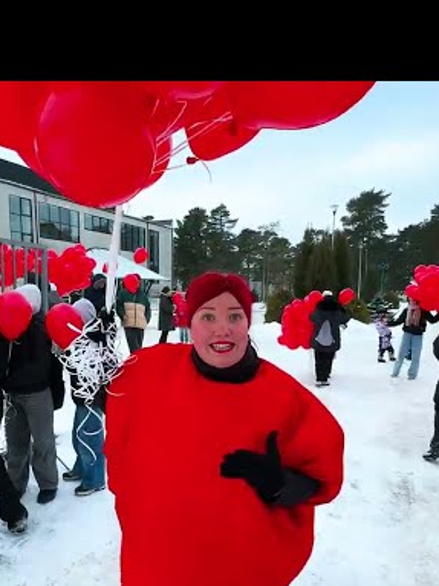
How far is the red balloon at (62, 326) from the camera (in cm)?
205.7
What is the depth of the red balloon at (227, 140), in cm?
158.0
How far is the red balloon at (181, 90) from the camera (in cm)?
119.5
